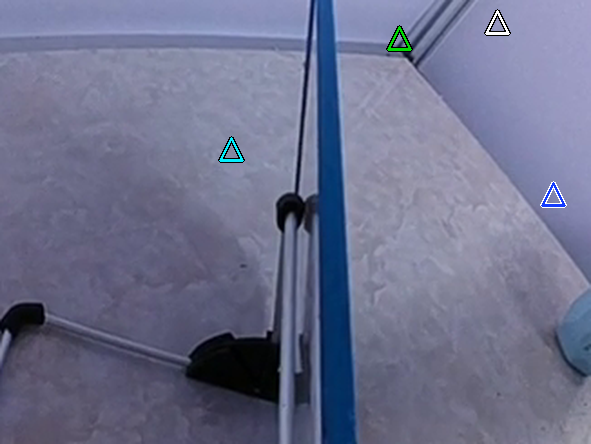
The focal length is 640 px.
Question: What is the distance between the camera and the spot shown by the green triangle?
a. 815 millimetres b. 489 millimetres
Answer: a.

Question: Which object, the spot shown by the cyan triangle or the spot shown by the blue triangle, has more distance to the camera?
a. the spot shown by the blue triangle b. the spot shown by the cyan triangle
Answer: a.

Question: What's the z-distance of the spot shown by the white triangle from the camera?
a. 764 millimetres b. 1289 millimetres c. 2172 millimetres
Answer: a.

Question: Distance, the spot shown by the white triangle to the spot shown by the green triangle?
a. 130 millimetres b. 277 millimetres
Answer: a.

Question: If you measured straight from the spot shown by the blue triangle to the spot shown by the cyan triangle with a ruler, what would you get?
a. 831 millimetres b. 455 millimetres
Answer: b.

